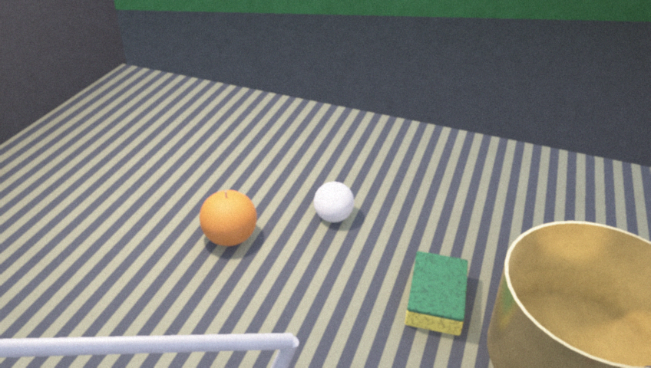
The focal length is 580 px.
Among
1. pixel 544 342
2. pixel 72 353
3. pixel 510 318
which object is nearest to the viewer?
pixel 72 353

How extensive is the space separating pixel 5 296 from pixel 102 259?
4.62 inches

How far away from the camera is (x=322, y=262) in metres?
0.769

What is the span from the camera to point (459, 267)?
2.377 ft

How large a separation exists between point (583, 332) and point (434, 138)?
43.8 centimetres

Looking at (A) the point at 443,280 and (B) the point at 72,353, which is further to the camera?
(A) the point at 443,280

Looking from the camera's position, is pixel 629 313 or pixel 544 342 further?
pixel 629 313

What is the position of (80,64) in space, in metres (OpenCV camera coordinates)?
(-0.466, -0.228, 1.110)

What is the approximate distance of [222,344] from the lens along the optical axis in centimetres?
41.9

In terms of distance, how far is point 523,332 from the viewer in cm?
56.9

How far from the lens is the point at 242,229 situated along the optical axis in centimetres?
75.7

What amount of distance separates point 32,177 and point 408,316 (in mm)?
617

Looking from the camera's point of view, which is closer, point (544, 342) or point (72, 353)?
point (72, 353)

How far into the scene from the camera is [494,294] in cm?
73.0

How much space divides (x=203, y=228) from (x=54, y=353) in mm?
380

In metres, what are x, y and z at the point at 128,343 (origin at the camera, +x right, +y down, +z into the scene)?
(-0.135, 0.110, 0.401)

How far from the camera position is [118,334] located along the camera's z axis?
0.669m

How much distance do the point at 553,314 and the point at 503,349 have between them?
0.410 ft

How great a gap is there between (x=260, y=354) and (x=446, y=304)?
21.9 centimetres

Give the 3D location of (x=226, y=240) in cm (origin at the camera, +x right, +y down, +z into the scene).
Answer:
(-12.8, 7.3, 75.8)

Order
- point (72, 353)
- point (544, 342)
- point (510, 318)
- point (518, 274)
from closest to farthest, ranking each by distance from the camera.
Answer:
point (72, 353) < point (544, 342) < point (510, 318) < point (518, 274)

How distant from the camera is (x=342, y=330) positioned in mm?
681

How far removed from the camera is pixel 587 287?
2.344ft
